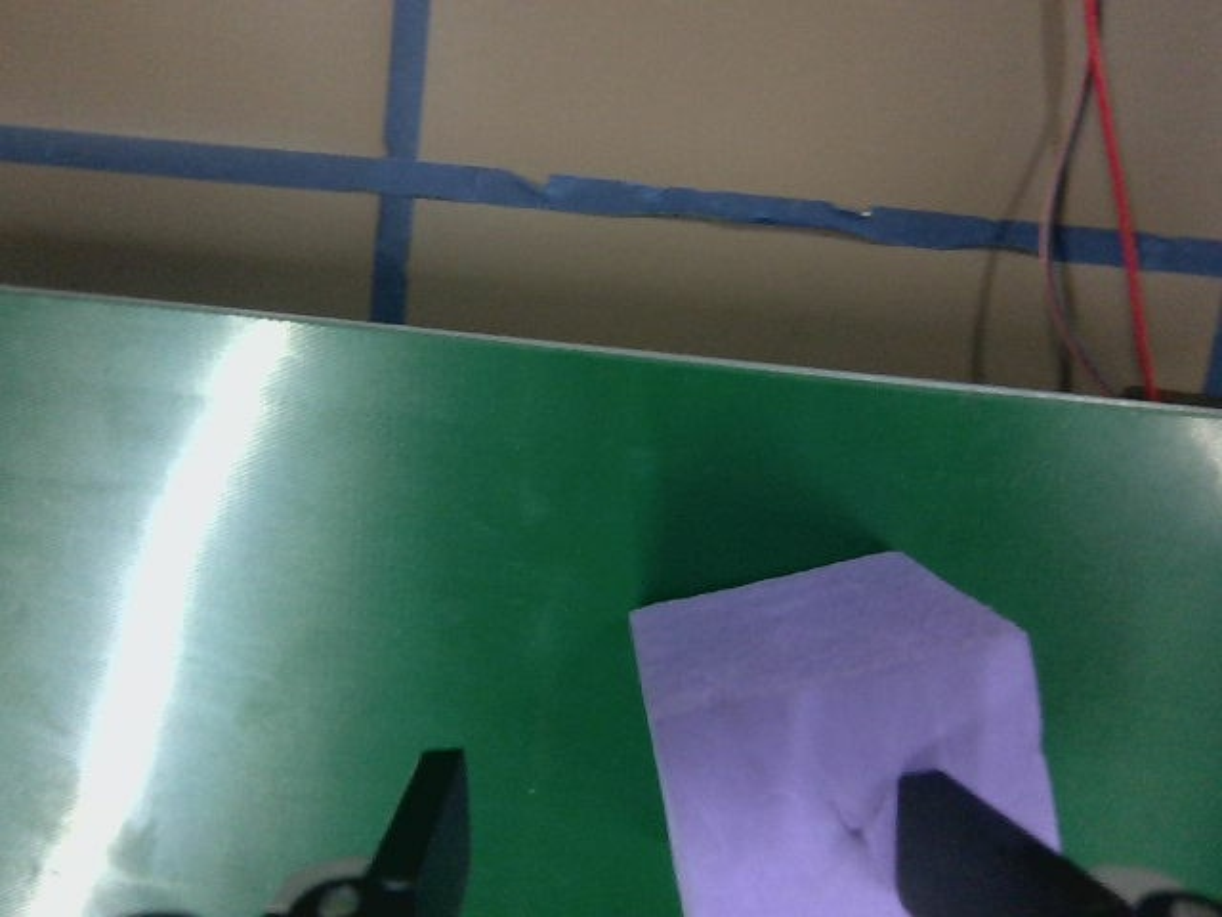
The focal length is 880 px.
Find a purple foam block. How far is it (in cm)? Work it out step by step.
Location: (841, 726)
Edge pixels: (659, 778), (1040, 708)
Span in pixels = √((1040 - 659)² + (778 - 708)²) = 387 px
Physical span ≈ 6.3 cm
Depth = focal length × physical span / span in pixels = 880 × 6.3 / 387 = 14.3 cm
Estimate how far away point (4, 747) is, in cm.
19.8
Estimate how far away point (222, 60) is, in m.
0.246
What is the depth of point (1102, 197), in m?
0.245
